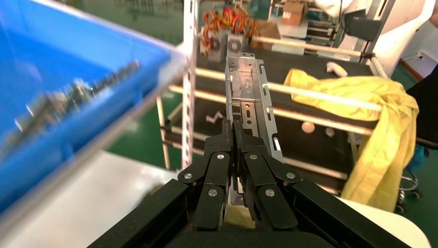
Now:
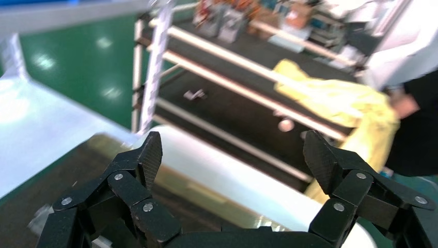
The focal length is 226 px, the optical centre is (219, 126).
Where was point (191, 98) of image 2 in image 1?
[213, 121]
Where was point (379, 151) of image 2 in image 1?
[405, 137]
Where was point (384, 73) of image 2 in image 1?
[393, 54]
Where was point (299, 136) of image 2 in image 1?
[325, 133]
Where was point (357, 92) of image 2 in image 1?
[370, 86]
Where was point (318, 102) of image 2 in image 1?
[335, 104]
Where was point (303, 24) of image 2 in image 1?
[299, 21]
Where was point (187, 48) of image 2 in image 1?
[201, 81]
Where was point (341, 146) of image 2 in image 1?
[367, 141]
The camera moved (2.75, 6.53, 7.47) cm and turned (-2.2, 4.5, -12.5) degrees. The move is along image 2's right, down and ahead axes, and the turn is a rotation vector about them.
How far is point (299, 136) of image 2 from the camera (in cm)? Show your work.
In image 1: (325, 133)
Lens distortion: small
Without the rotation = (325, 133) rotated by (2.2, -4.5, 12.5) degrees = (301, 144)
Disparity in y = 144 − 136 = 8 px, too small to triangulate
Depth by eye ≈ 154.8 cm
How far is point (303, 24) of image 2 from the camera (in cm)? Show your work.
In image 1: (299, 21)
Lens distortion: small
Without the rotation = (299, 21) rotated by (2.2, -4.5, 12.5) degrees = (302, 31)
Disparity in y = 31 − 24 = 7 px, too small to triangulate
Depth by eye ≈ 307.0 cm
